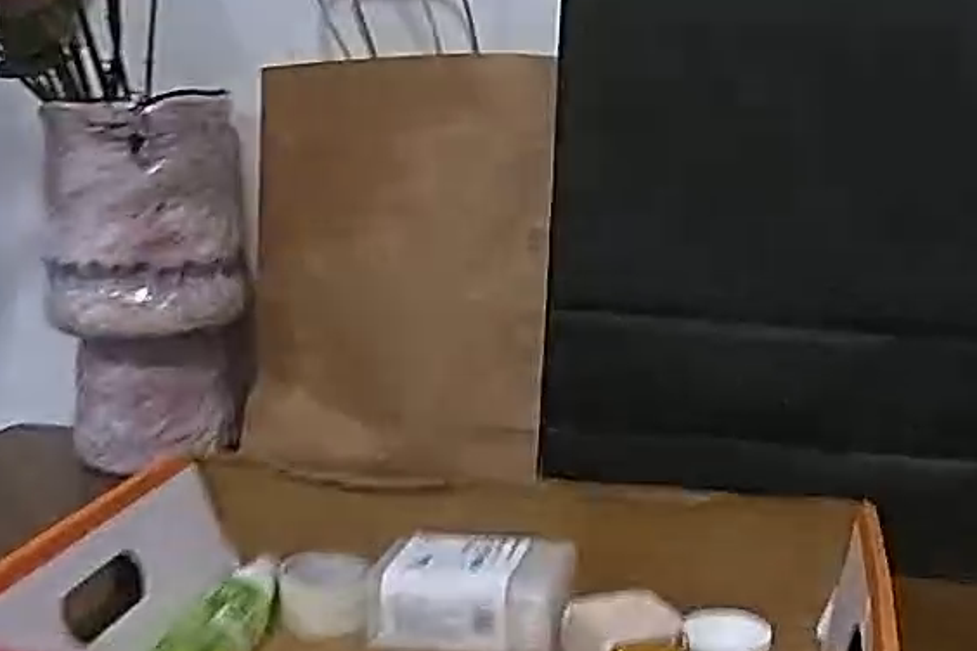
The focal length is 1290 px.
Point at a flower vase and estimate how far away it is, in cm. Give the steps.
Pixel: (146, 194)
Edge pixels: (48, 289), (247, 279)
Apparent size = sqrt((247 - 48)^2 + (289 - 279)^2) = 199 px
Actual size: about 12.8 cm
Depth = focal length * actual size / apparent size = 1290 * 12.8 / 199 = 83.0 cm
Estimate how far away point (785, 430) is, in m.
0.67
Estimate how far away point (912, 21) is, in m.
0.60
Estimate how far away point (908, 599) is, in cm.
62.5
